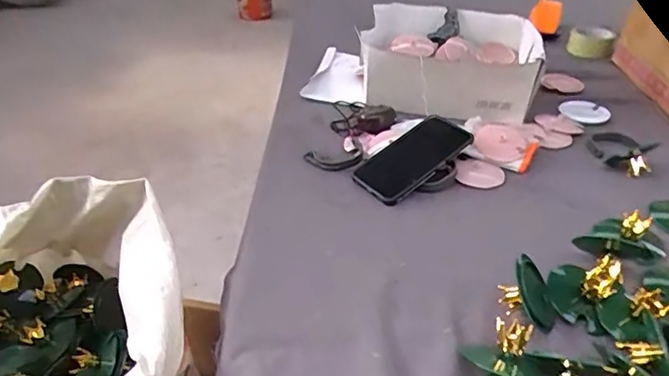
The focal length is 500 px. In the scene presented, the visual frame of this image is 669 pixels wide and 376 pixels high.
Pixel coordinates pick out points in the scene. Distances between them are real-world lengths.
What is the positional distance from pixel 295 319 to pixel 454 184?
0.299 metres

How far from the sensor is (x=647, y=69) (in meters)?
0.898

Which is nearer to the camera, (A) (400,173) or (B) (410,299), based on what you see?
(B) (410,299)

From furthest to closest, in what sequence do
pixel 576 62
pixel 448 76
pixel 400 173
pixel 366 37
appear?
pixel 576 62
pixel 366 37
pixel 448 76
pixel 400 173

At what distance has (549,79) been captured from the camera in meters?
0.904

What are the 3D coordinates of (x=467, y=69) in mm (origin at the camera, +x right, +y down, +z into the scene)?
(215, -191, 811)

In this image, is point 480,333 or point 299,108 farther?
point 299,108

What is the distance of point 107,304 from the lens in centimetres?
64.8

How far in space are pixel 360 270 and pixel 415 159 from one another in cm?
22.4

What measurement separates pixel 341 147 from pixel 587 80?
677 mm

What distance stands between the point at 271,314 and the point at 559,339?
27.6 centimetres

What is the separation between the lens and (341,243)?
555 millimetres

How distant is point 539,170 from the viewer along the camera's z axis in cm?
70.1

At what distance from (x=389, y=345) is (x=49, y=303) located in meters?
0.488

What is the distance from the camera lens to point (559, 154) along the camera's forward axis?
0.732m

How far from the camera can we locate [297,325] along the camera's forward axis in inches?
18.98

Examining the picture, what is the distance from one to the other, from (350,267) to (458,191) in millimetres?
211

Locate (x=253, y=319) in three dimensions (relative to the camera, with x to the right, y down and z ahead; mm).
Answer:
(-78, 126, 480)

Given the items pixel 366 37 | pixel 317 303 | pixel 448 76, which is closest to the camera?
pixel 317 303

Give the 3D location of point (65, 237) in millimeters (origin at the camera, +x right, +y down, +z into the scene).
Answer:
(-363, 66, 675)

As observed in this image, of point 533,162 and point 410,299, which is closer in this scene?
point 410,299

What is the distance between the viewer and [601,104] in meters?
0.866

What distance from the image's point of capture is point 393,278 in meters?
0.528
